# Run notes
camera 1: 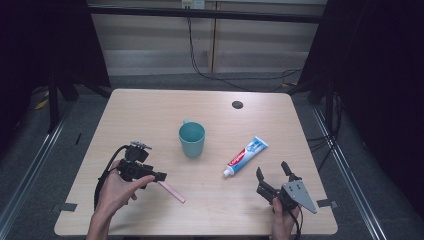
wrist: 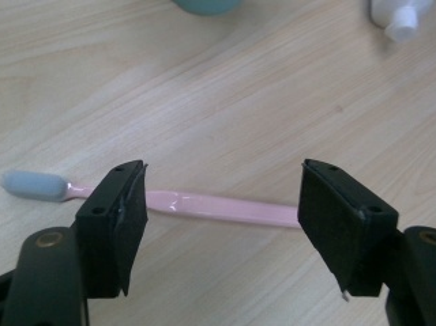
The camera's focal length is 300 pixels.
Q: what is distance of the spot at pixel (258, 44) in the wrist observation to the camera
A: 20.4 cm
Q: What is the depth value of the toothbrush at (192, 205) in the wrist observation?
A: 16.3 cm
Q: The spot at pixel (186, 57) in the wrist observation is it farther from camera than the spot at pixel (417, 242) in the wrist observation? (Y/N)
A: Y
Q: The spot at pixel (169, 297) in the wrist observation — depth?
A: 14.9 cm
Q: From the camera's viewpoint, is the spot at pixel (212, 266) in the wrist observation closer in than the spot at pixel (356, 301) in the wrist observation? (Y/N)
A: Y
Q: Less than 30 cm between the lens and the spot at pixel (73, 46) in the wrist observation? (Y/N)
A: Y
